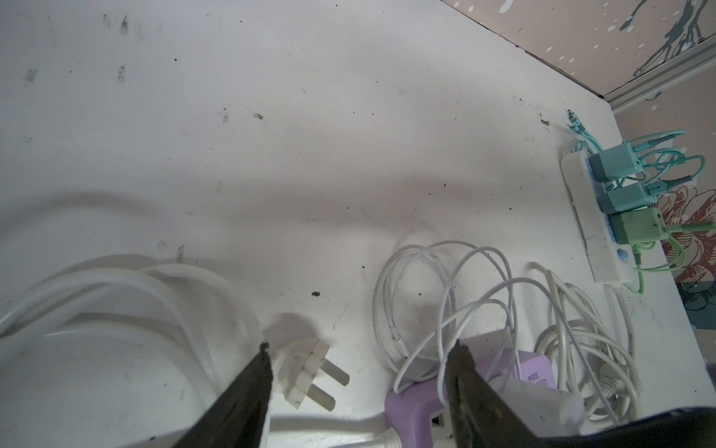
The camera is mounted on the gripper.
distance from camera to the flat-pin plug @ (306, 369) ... 16.2 cm
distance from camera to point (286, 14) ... 23.6 cm
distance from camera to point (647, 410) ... 33.6 cm
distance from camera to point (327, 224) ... 19.9 cm
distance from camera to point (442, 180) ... 27.3 cm
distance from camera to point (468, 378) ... 7.8 cm
